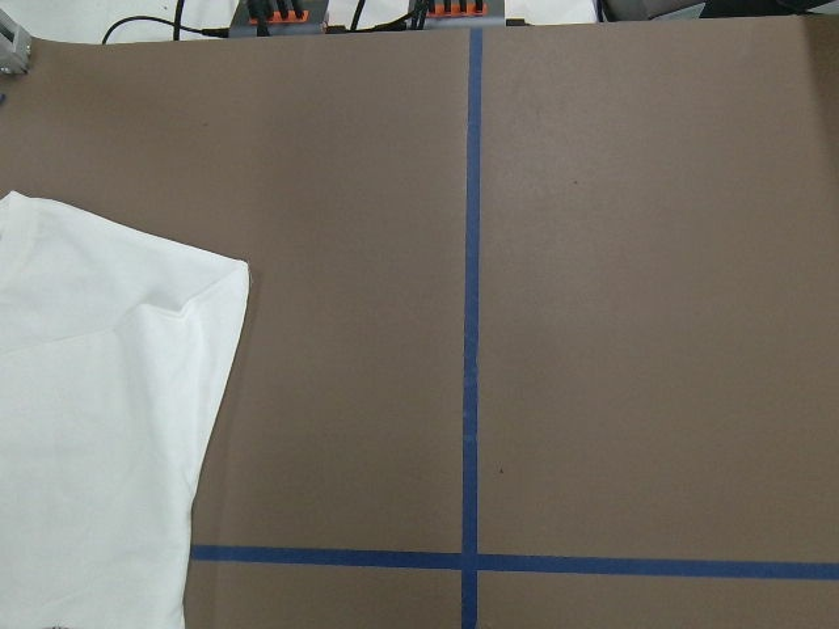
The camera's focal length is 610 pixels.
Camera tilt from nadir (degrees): 14
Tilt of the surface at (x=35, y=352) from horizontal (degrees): 1
